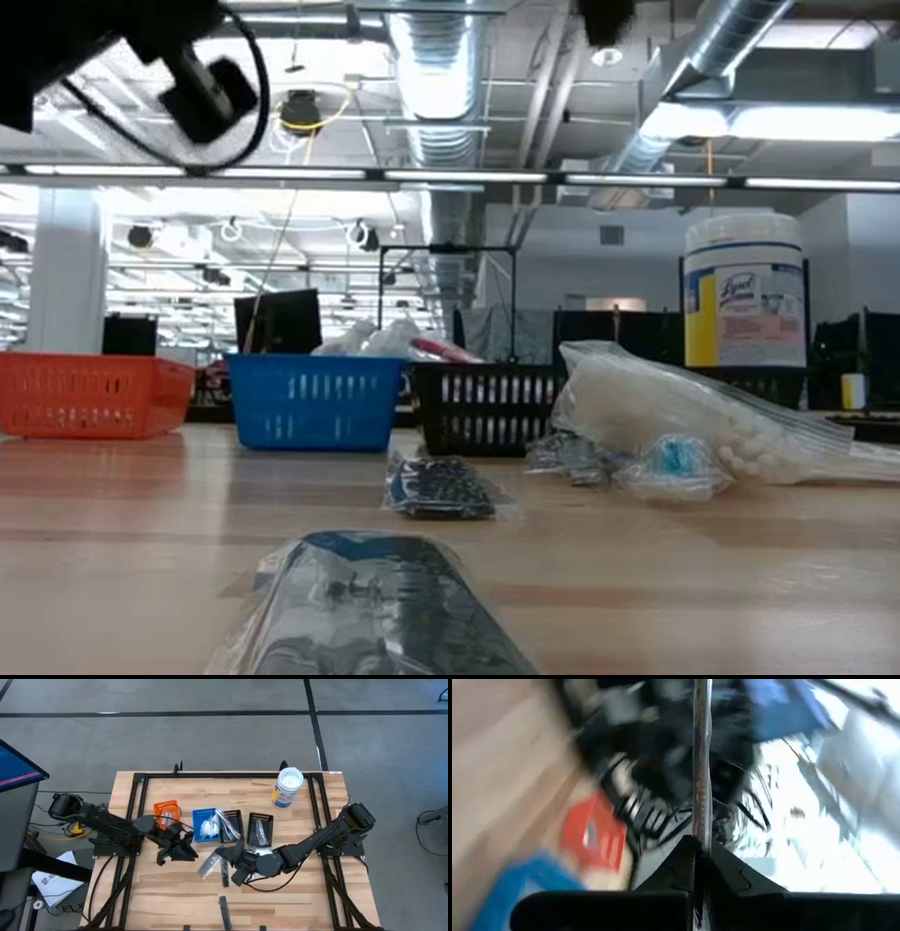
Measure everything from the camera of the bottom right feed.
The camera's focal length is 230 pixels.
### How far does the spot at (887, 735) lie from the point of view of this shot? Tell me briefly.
About 2.700 metres.

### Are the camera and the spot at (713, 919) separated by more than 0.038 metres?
Yep.

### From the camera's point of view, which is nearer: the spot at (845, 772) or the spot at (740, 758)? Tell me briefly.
The spot at (740, 758), by the look of it.

